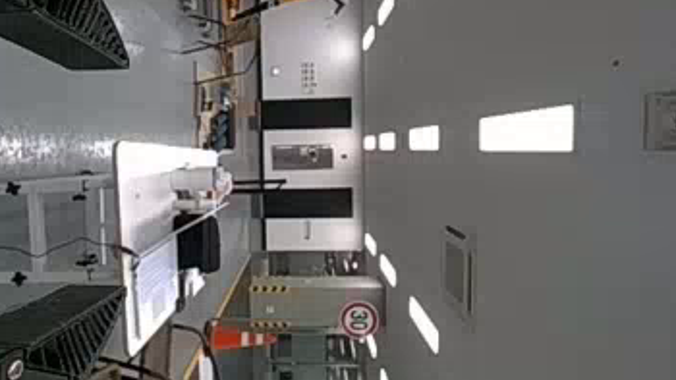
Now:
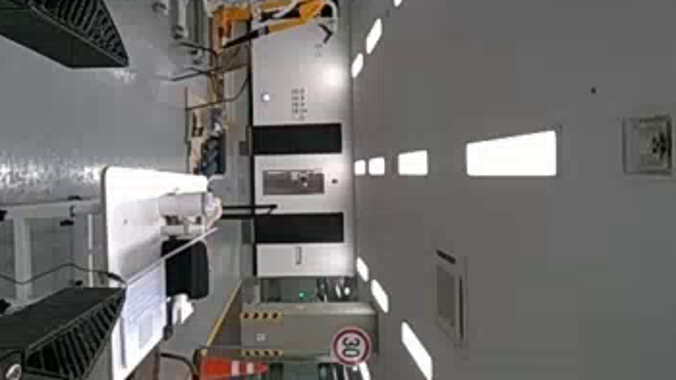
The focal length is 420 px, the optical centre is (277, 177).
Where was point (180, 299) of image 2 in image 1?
[192, 273]
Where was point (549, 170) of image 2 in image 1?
[566, 146]
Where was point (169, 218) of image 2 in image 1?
[180, 193]
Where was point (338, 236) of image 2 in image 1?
[347, 211]
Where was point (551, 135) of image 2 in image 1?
[569, 110]
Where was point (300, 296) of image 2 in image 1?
[308, 269]
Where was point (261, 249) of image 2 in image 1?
[270, 224]
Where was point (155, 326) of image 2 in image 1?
[168, 299]
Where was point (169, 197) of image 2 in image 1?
[179, 172]
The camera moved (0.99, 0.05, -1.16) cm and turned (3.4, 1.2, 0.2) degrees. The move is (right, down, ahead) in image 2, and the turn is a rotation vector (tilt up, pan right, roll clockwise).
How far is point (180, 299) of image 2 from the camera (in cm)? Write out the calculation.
Match in image 1: (192, 273)
Lens distortion: small
Corrected for the turn = (192, 273) rotated by (-3.4, -1.2, -0.2) degrees = (182, 300)
Shift in x = 182 - 180 = 2 px, too small to triangulate
Depth by eye ≈ 166.9 cm
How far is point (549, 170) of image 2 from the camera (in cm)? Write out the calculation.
Match in image 1: (566, 146)
Lens distortion: small
Corrected for the turn = (566, 146) rotated by (-3.4, -1.2, -0.2) degrees = (552, 170)
Shift in x = 552 - 549 = 3 px, too small to triangulate
Depth by eye ≈ 245.2 cm
